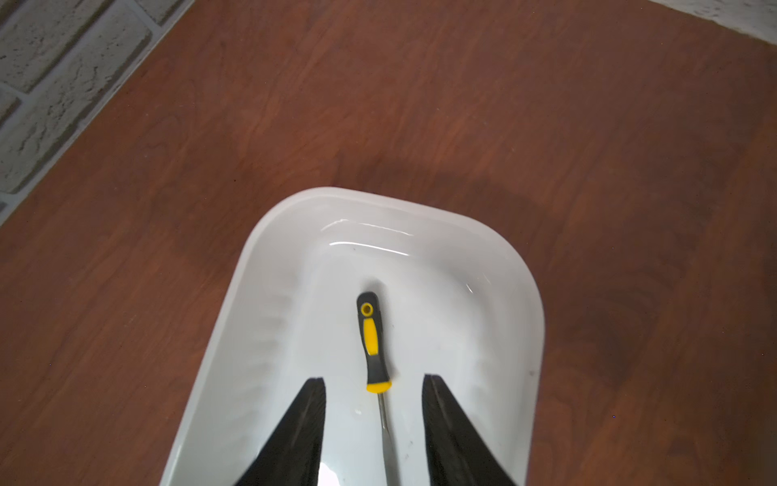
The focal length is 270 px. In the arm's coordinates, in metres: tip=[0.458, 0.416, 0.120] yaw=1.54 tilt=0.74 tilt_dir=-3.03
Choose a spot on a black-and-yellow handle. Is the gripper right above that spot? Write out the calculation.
Black-and-yellow handle: at (368, 308)
Spot straight below the gripper: (399, 359)
Gap right in the image: about -0.021 m
Gap up in the image: about 0.032 m
Image right, in the arm's axes = (cos(yaw), sin(yaw)) = (cos(1.54), sin(1.54)) = (0.031, 1.000)
Image up, in the arm's axes = (-sin(yaw), cos(yaw)) = (-1.000, 0.031)
Move = gap right * image right + gap up * image up = -0.021 * (0.031, 1.000) + 0.032 * (-1.000, 0.031) = (-0.033, -0.020) m
Target = tip + move = (0.458, 0.416) + (-0.033, -0.020) = (0.425, 0.396) m
Length of the move = sqrt((-0.033)^2 + (-0.020)^2) = 0.039 m
Lined up (within 0.02 m)? 0.039 >= 0.02, so no
